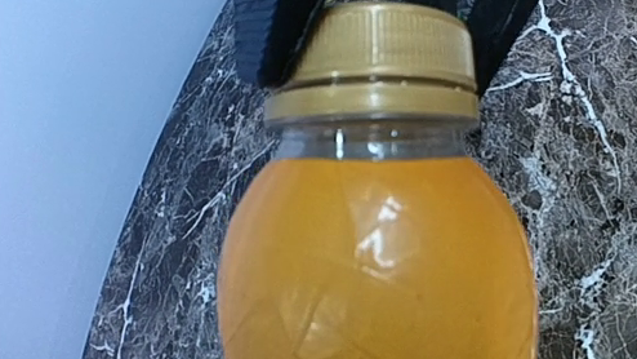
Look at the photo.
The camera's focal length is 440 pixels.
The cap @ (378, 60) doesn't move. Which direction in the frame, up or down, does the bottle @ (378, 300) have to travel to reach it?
up

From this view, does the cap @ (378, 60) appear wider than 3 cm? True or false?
False.

